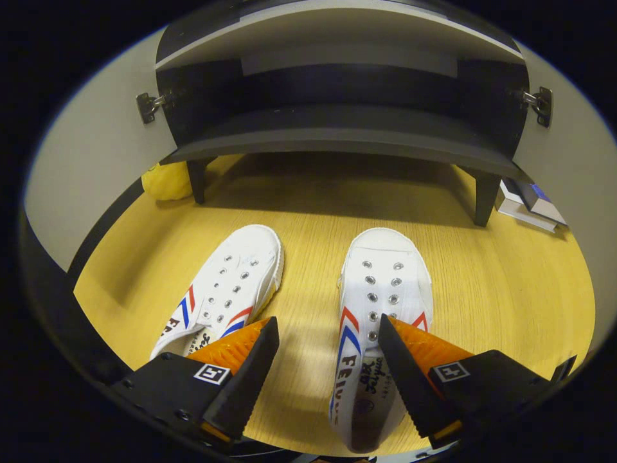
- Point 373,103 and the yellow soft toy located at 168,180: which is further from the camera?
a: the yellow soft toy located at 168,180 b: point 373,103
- b: point 373,103
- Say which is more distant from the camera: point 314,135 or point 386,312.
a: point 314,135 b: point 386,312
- a: point 314,135
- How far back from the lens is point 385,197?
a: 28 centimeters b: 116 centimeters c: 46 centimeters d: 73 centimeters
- a: 28 centimeters
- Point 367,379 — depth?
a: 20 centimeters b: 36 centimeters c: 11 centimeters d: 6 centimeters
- c: 11 centimeters
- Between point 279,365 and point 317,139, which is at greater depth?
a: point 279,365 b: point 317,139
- b: point 317,139
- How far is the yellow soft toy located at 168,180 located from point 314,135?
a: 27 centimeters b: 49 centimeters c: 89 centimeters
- a: 27 centimeters
